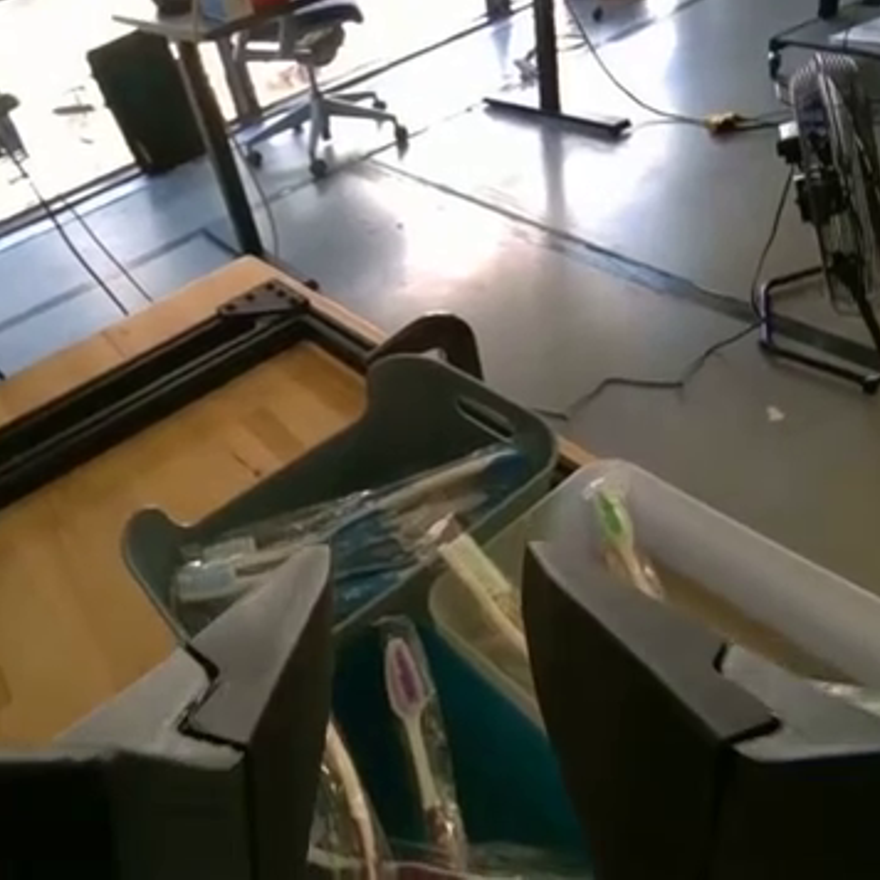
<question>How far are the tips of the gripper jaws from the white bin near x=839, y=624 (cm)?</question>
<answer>28.4 cm</answer>
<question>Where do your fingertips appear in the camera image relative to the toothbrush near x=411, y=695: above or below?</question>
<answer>above</answer>
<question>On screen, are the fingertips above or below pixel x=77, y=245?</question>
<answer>below</answer>
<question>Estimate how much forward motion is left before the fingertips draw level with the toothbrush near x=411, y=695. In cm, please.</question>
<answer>16.5 cm</answer>
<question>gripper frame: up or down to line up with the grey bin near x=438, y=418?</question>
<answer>down</answer>
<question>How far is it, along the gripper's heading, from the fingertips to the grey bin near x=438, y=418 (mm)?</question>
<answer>339 mm</answer>
